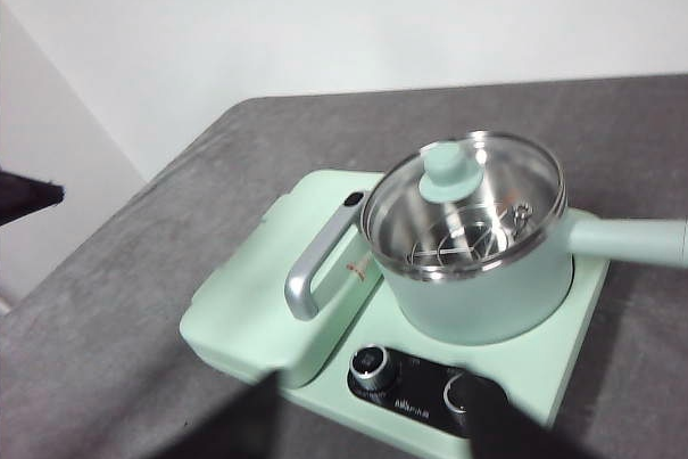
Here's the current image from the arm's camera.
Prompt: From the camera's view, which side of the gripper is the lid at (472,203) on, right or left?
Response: Right

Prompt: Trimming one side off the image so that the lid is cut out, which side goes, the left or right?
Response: Right

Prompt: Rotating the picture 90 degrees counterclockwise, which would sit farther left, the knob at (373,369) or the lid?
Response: The lid

